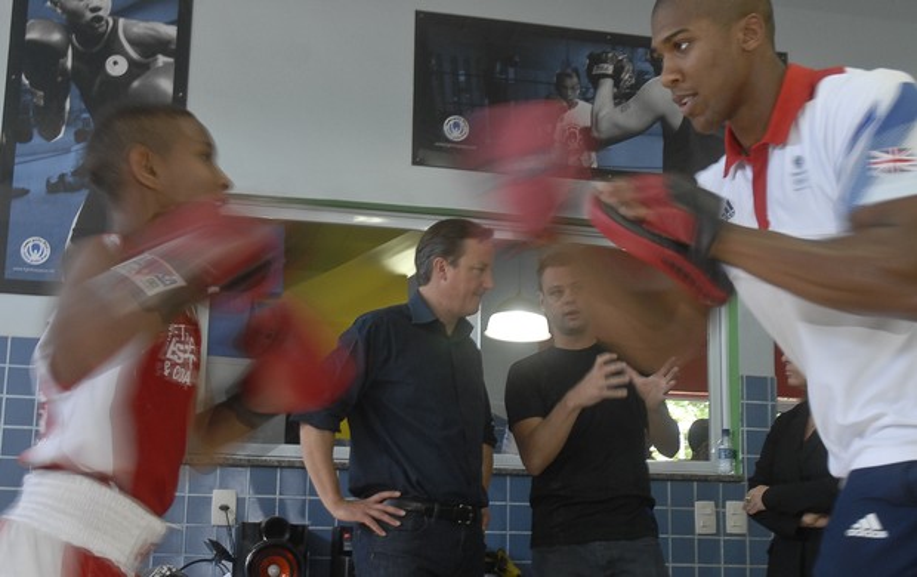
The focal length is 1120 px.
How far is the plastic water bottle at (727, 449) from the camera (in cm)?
539.5
